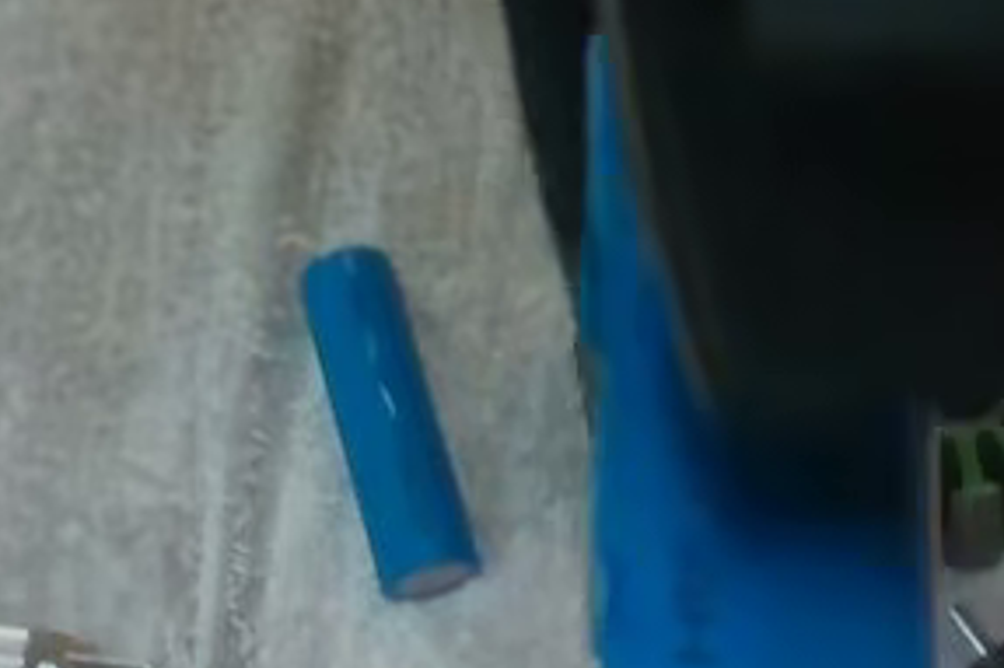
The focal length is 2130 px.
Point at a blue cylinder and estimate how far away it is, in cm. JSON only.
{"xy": [351, 302], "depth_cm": 38.8}
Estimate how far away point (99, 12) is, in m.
0.440
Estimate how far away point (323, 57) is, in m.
0.428
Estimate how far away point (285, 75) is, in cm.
42.7
